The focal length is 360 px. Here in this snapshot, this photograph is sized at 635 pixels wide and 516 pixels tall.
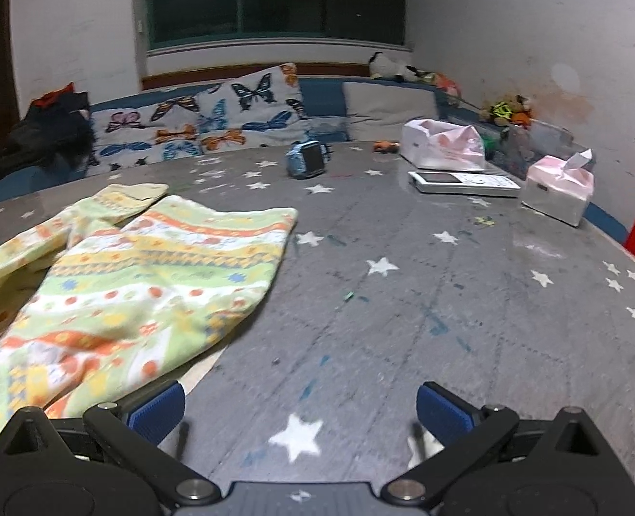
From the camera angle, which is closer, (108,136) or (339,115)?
(108,136)

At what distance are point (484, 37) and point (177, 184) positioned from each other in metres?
2.347

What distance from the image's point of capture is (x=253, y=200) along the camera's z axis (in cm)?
37.8

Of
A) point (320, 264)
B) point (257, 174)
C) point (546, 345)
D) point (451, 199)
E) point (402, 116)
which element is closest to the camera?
point (546, 345)

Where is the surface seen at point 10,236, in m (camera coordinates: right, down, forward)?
(-0.383, -0.041, 0.330)

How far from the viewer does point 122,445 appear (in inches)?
2.40

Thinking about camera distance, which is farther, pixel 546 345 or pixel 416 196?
pixel 416 196

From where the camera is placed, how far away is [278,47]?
2.276 m

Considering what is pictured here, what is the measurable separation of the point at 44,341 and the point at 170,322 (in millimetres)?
79

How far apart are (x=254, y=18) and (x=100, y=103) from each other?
1388 millimetres

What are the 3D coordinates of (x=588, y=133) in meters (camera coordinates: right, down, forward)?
(1.358, -0.665, 1.346)

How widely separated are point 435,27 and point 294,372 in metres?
2.949

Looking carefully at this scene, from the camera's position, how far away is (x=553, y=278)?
269mm

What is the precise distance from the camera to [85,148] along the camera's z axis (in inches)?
59.55

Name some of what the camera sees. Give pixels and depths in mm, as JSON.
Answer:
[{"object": "white handset", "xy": [463, 183], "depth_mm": 417}, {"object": "blue toy watch", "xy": [308, 159], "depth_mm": 433}]

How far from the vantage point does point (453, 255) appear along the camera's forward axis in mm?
290

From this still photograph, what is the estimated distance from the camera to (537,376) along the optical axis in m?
0.177

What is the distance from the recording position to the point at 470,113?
6.536 ft
